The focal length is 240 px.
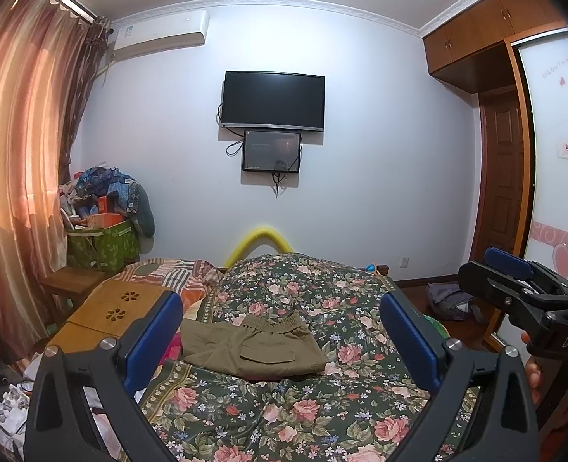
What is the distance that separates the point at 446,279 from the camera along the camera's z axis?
6.790 feet

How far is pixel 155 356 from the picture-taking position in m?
0.081

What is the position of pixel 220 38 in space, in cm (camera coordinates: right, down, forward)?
(-49.9, -150.4, 136.9)

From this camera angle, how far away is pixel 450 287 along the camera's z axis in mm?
1452

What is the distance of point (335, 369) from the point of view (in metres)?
0.470

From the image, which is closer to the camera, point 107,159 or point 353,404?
point 353,404

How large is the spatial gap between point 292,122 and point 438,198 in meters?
1.484

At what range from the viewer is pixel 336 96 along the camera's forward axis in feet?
5.178

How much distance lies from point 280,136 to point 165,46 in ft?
4.179

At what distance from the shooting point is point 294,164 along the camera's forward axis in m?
1.600

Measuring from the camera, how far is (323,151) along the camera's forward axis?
5.483 feet

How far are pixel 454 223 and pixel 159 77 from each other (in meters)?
2.959

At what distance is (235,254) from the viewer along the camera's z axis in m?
1.751

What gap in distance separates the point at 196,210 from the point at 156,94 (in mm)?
987

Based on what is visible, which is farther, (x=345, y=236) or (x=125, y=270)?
(x=345, y=236)

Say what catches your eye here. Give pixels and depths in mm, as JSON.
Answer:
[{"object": "pants", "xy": [251, 346], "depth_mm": 487}, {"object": "wooden board", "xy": [114, 313], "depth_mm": 632}, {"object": "floral bedspread", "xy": [280, 422], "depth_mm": 317}]

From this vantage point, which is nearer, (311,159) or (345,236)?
(311,159)

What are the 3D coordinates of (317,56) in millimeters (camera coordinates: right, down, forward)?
(268, -1354, 1483)
